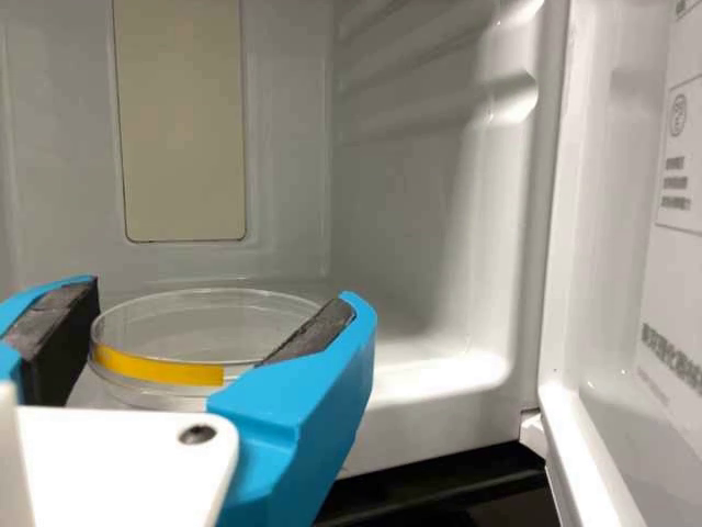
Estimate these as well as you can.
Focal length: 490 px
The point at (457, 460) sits 20.9 cm from the camera.
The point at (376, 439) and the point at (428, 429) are 2.2 cm apart.
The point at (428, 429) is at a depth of 19.9 cm.
